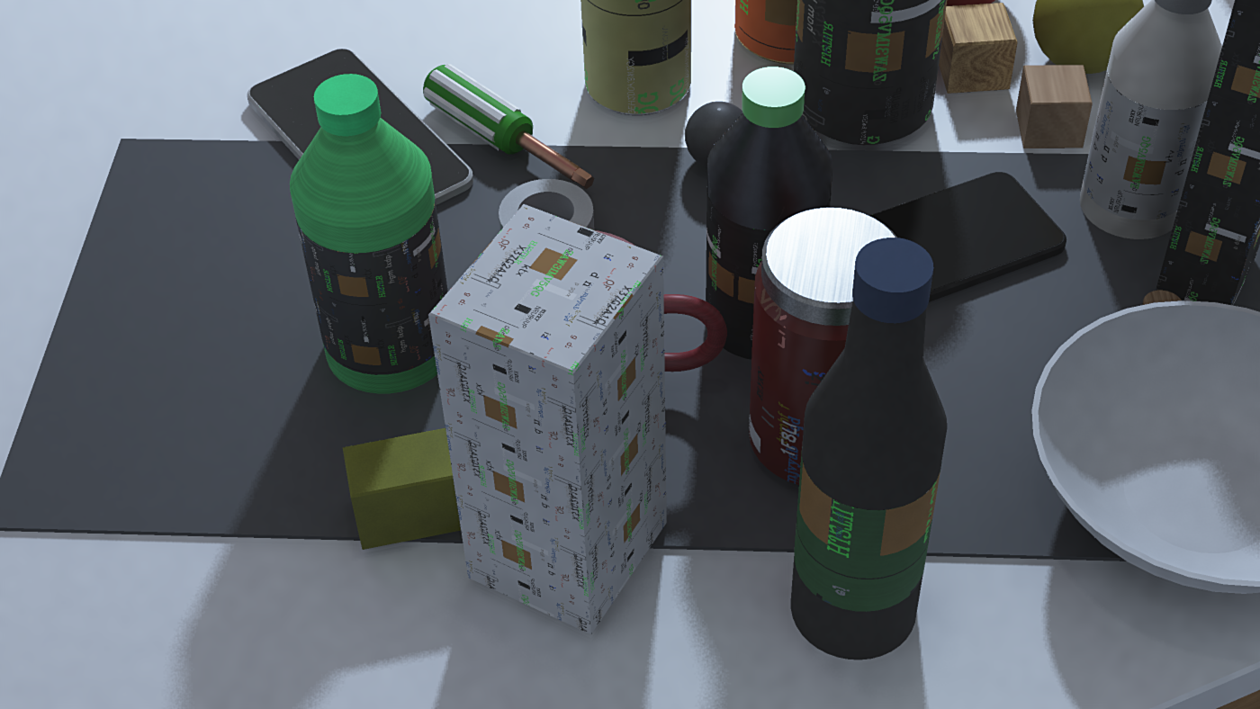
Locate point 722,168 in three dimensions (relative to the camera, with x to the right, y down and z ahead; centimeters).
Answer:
(4.6, -9.2, 90.3)

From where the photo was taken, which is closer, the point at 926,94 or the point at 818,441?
the point at 818,441

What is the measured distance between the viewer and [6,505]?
925 millimetres

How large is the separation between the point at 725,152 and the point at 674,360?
0.116m

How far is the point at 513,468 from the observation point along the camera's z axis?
0.797 m

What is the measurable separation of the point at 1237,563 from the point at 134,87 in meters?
0.713

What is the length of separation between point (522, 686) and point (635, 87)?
0.405 m

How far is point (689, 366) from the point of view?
0.949 m

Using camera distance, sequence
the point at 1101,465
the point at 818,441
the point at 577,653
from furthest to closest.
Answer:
1. the point at 1101,465
2. the point at 577,653
3. the point at 818,441

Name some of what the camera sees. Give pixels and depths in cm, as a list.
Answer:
- bottle [369, 240]: 88.6 cm
- box [555, 412]: 75.1 cm

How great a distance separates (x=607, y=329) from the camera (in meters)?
0.742

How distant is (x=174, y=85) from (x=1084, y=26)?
1.841 feet

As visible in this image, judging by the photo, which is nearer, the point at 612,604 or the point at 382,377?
the point at 612,604

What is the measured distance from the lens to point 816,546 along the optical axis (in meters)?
0.807

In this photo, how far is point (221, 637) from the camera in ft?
2.859

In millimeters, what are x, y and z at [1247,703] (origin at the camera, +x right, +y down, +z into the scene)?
(573, 323, 1697)

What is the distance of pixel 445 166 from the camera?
107.6 centimetres

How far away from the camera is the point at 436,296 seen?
0.942 metres
